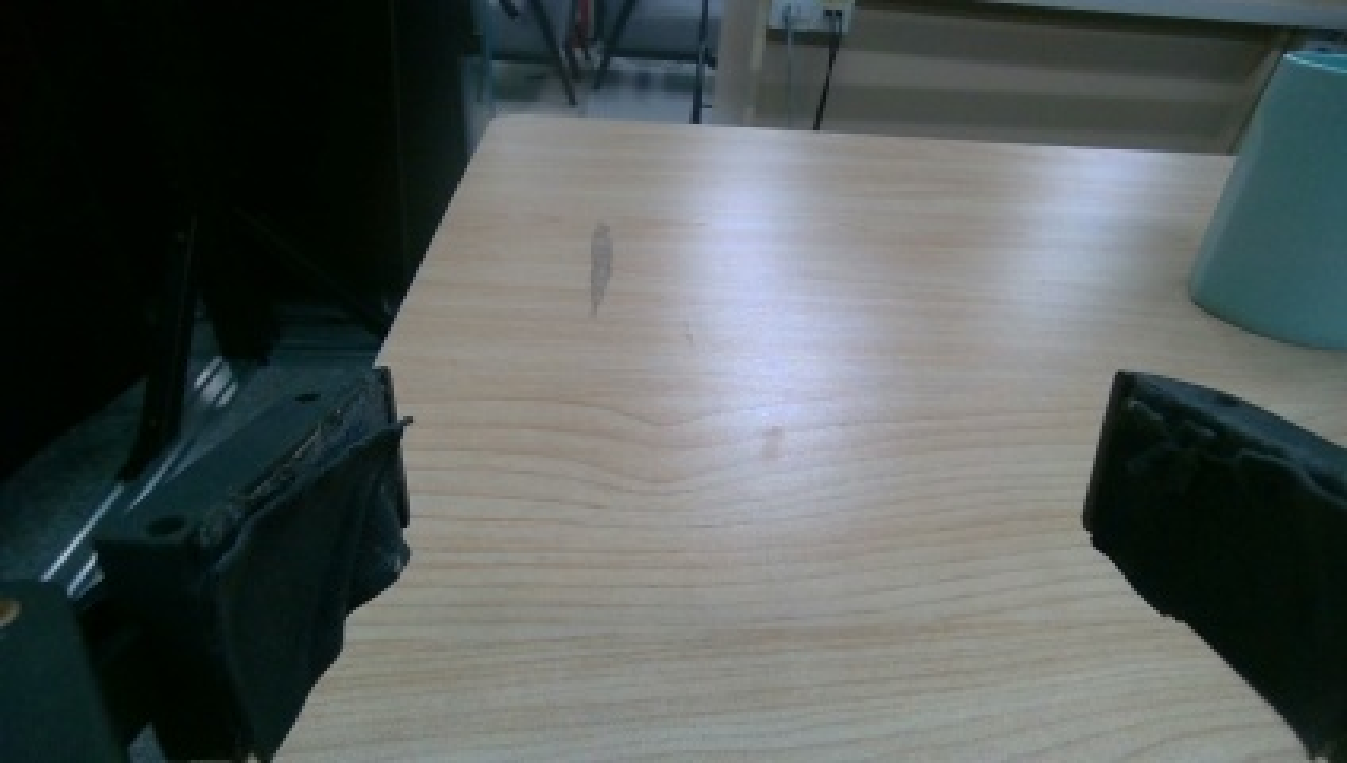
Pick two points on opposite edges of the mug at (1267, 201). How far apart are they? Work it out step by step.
Real size ~ 10.0 cm
Endpoints: (1267, 87), (1267, 335)
Size in the image = 335 - 87 = 248 px
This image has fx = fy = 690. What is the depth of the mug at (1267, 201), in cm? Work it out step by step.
Depth = focal length * real size / size in the image = 690 * 10.0 / 248 = 27.8 cm
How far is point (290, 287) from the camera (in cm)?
121.4
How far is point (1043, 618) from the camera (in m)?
0.16
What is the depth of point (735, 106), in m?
1.57
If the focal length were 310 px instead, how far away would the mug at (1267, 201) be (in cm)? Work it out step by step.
Depth = focal length * real size / size in the image = 310 * 10.0 / 248 = 12.5 cm
